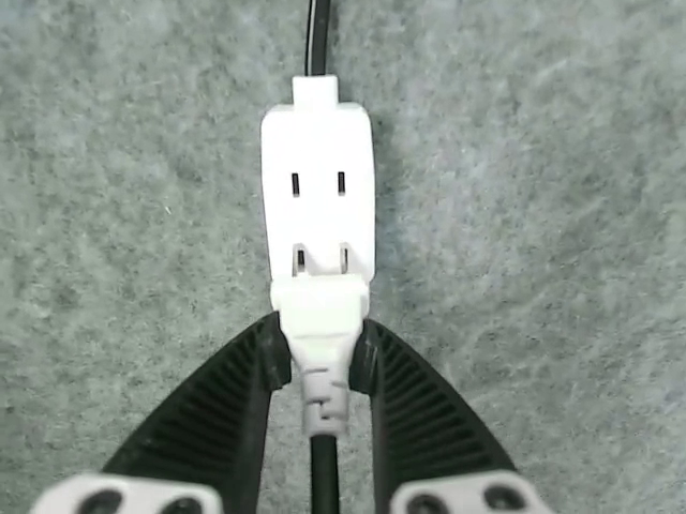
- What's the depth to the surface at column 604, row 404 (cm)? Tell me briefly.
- About 19.4 cm from the camera.
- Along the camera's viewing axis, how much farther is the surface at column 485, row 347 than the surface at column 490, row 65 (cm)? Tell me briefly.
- 4.0 cm.
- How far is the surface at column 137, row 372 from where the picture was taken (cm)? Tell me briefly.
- Its depth is about 17.6 cm.
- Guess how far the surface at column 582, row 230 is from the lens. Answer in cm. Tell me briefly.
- About 16.3 cm.
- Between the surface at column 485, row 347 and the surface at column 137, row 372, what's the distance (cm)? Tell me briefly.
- Close to 12.7 cm.
